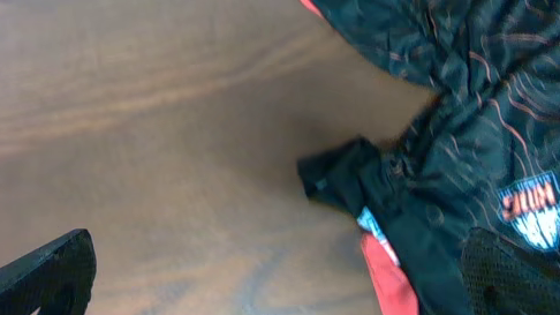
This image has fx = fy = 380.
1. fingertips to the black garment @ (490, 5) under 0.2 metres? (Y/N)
N
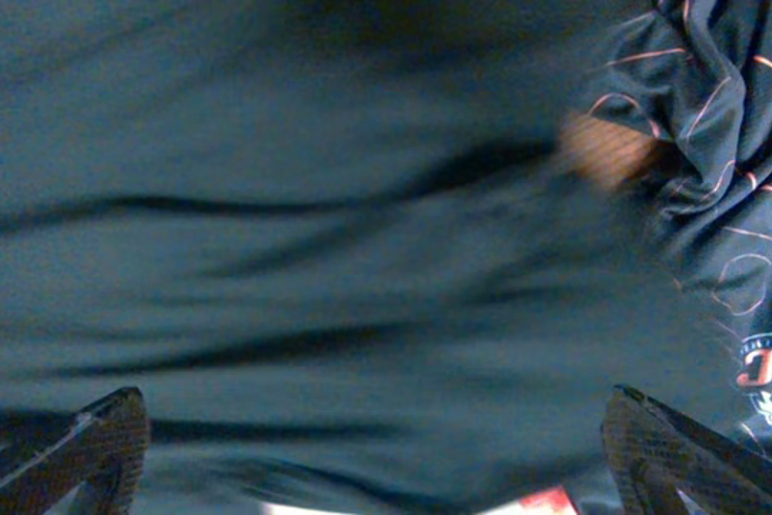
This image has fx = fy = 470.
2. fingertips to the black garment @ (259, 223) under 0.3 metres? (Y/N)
Y
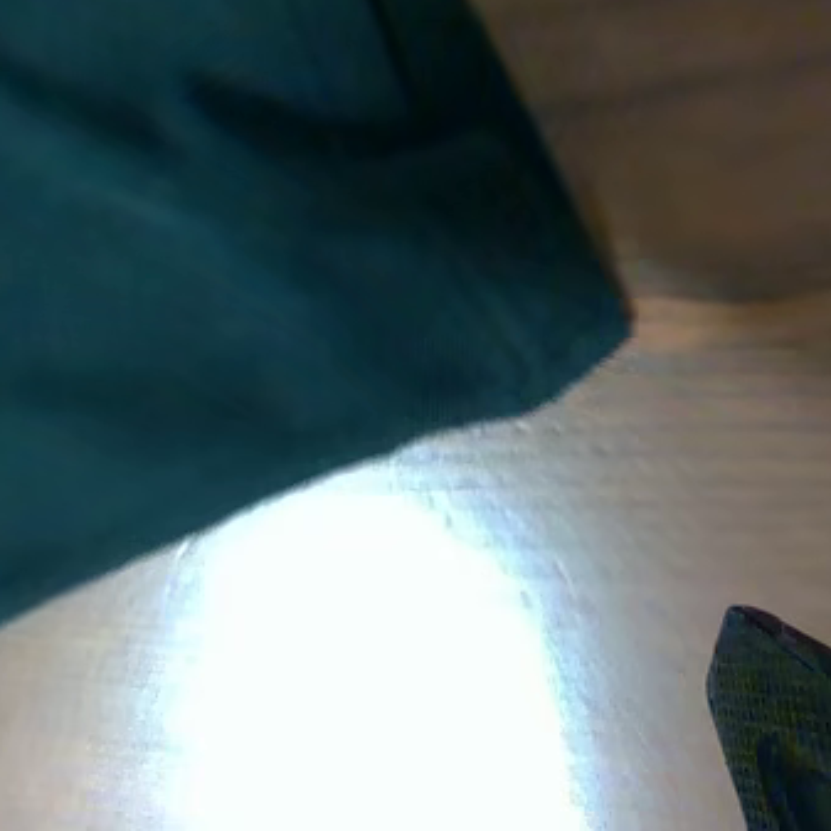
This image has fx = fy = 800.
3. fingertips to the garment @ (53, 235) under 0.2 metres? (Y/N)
Y
